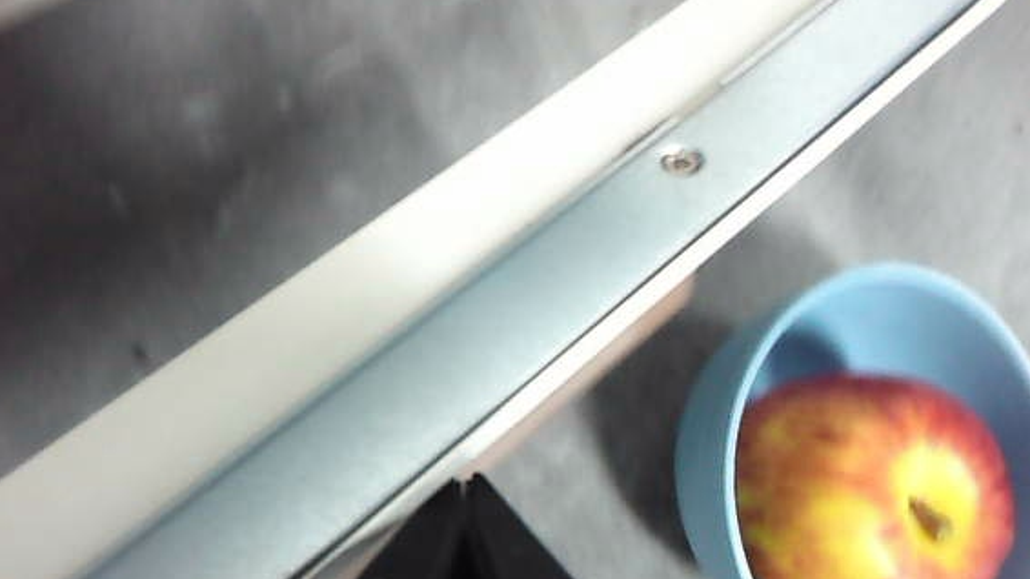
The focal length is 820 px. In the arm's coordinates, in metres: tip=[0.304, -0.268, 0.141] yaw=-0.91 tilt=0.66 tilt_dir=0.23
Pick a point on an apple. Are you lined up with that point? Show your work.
Apple: pixel (874, 488)
Where the gripper would land if it went straight down: (340, 495)
Offset right in the picture ≈ 0.130 m
Offset up in the picture ≈ 0.001 m
Picture right, in the arm's axes = (cos(yaw), sin(yaw)) = (cos(-0.91), sin(-0.91)) = (0.614, -0.790)
Picture up, in the arm's axes = (-sin(yaw), cos(yaw)) = (0.790, 0.614)
Move = offset right * picture right + offset up * picture up = 0.130 * (0.614, -0.790) + 0.001 * (0.790, 0.614) = (0.081, -0.102) m
New position = tip + move = (0.304, -0.268) + (0.081, -0.102) = (0.385, -0.370) m
Length of the move = sqrt(0.081^2 + (-0.102)^2) = 0.130 m
Lined up (within 0.02 m)? 0.130 >= 0.02, so no
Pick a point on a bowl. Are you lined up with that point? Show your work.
Bowl: pixel (890, 319)
Where the gripper would land if it went straight down: (340, 495)
Offset right in the picture ≈ 0.169 m
Offset up in the picture ≈ 0.054 m
Picture right, in the arm's axes = (cos(yaw), sin(yaw)) = (cos(-0.91), sin(-0.91)) = (0.614, -0.790)
Picture up, in the arm's axes = (-sin(yaw), cos(yaw)) = (0.790, 0.614)
Move = offset right * picture right + offset up * picture up = 0.169 * (0.614, -0.790) + 0.054 * (0.790, 0.614) = (0.146, -0.100) m
New position = tip + move = (0.304, -0.268) + (0.146, -0.100) = (0.450, -0.368) m
Length of the move = sqrt(0.146^2 + (-0.100)^2) = 0.177 m
Lined up (within 0.02 m)? 0.177 >= 0.02, so no
